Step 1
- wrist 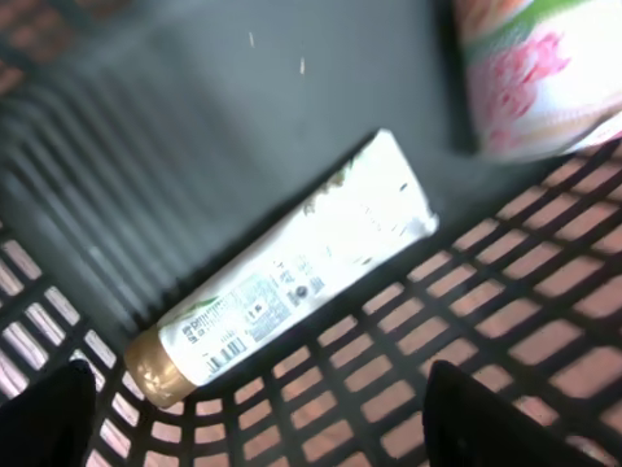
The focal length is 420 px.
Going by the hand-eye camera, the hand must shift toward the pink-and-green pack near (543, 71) up.
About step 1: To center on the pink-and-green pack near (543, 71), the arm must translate right.
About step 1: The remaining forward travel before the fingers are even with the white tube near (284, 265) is 14.3 centimetres.
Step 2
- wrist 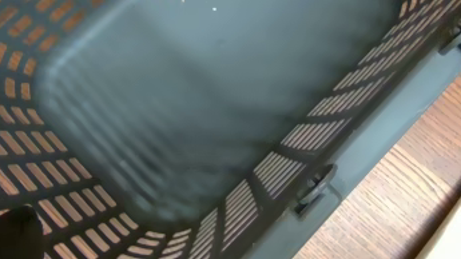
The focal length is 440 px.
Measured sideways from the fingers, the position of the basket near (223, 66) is 4.2 centimetres to the left.
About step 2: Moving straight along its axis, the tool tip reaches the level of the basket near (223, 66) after 33.0 centimetres.
